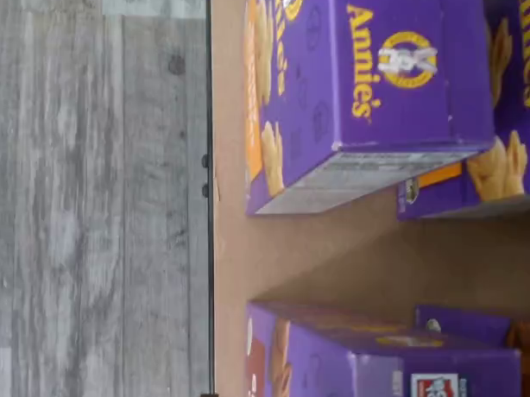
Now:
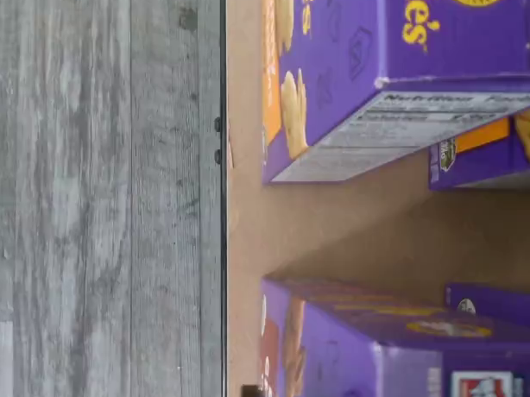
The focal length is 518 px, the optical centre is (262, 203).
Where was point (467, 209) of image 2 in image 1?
[432, 237]
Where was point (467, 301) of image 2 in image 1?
[433, 321]
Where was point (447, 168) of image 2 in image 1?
[412, 201]
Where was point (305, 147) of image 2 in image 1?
[282, 187]
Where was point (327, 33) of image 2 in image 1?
[298, 98]
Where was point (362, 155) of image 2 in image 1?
[332, 194]
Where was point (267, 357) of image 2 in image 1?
[254, 375]
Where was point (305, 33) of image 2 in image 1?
[280, 94]
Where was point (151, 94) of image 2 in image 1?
[143, 133]
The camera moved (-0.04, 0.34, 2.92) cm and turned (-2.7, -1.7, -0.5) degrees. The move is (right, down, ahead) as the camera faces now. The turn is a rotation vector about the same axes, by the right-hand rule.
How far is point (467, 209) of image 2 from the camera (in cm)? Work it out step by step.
Match in image 1: (432, 237)
Lens distortion: small
Without the rotation = (432, 237) rotated by (2.7, 1.7, 0.5) degrees = (449, 214)
Parallax in x = 449 - 467 = -18 px
Pixels from centre = 449 - 262 = 187 px
Depth = (focal length * move right - pixels from centre * move ahead) / parallax = (518 * (-0.04) - 187 * 2.92) / (-18) = (-20.72 - 546.04) / (-18) = -566.76 / (-18) = 31.5 cm
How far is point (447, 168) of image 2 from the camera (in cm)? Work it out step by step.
Match in image 1: (412, 201)
Lens distortion: small
Without the rotation = (412, 201) rotated by (2.7, 1.7, 0.5) degrees = (429, 178)
Parallax in x = 429 - 447 = -18 px
Pixels from centre = 429 - 262 = 167 px
Depth = (focal length * move right - pixels from centre * move ahead) / parallax = (518 * (-0.04) - 167 * 2.92) / (-18) = (-20.72 - 487.64) / (-18) = -508.36 / (-18) = 28.2 cm
